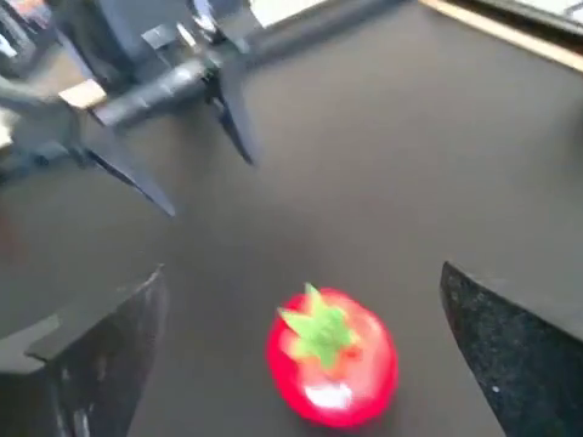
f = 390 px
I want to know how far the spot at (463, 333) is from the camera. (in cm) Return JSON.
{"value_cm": 9.6}
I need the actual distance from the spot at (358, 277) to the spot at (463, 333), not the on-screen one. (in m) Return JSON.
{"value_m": 0.197}
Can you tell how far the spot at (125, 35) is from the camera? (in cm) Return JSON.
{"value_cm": 23.0}
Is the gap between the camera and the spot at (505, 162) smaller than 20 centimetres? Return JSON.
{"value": false}
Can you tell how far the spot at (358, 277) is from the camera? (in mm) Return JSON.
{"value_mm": 292}
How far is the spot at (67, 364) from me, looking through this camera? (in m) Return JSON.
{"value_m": 0.059}
